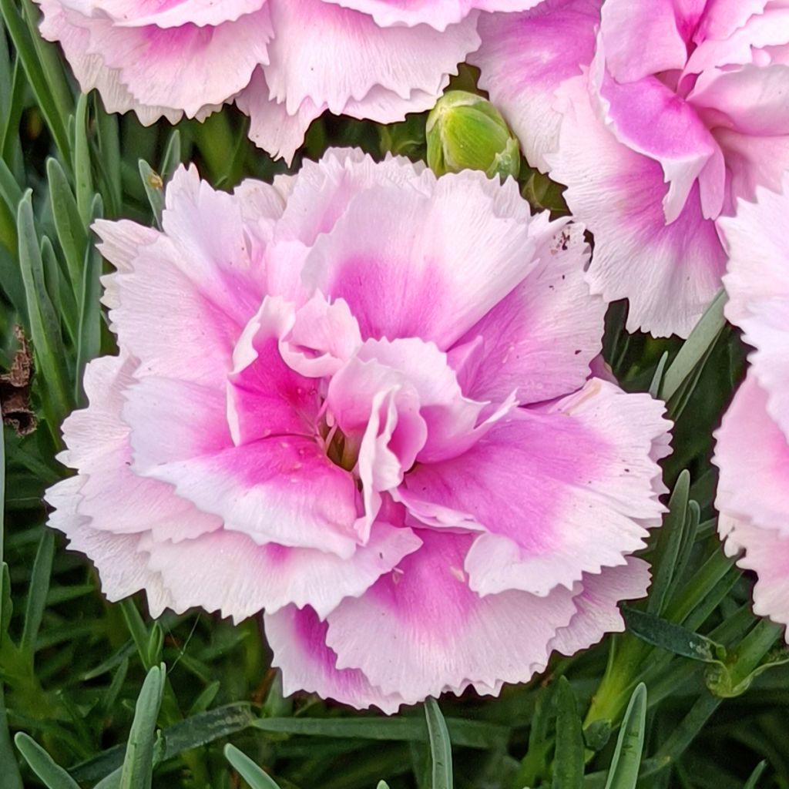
breadth of the white and pink carnation near (x=364, y=430): 4.7 cm.
range to the pink petal near (x=273, y=572): 11.8 cm.
measured depth of the white and pink carnation near (x=364, y=430): 12.8 cm.
